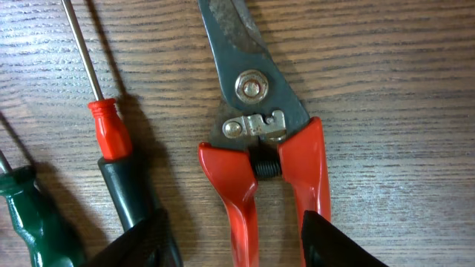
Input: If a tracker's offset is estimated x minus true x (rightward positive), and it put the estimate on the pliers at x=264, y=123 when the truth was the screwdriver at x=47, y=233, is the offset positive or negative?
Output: positive
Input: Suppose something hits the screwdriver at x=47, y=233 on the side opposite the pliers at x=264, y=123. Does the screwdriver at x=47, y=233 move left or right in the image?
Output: right
